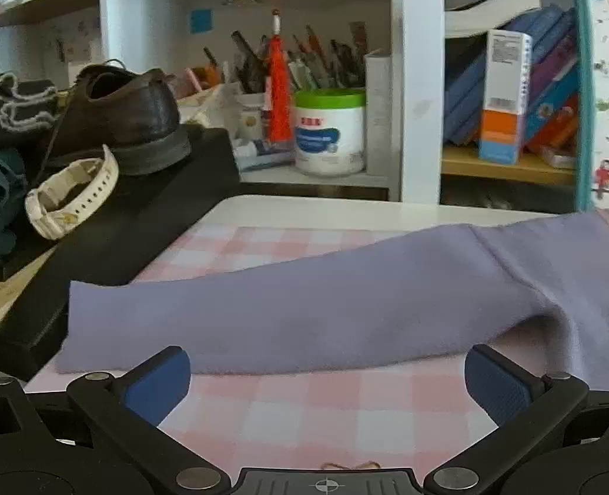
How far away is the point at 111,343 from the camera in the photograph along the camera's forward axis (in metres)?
0.251

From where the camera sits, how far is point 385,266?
1.019 ft

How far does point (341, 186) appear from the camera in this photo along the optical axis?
52.9 centimetres

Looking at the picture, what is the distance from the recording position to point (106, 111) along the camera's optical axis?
0.367 meters

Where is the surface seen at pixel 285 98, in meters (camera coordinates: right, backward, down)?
(-0.022, -0.468, -0.164)

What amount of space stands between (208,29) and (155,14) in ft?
0.413

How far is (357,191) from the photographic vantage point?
529 millimetres

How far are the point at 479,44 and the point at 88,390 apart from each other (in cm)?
50.8

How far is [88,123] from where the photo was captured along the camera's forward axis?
1.241 ft

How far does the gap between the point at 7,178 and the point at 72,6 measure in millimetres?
523

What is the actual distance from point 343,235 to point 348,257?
0.057 metres

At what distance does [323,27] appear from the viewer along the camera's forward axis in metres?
0.651

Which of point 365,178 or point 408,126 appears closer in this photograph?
point 408,126

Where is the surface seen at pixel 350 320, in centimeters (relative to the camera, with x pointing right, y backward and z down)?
(2.8, -26.4, 4.4)

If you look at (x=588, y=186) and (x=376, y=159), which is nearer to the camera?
(x=588, y=186)

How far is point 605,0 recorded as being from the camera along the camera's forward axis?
0.347 m

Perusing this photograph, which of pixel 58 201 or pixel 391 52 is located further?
pixel 391 52

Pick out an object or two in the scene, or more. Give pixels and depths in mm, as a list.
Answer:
- brown shoe (121, 119): 370 mm
- pink checked tablecloth (328, 402): 207 mm
- black box (139, 236): 337 mm
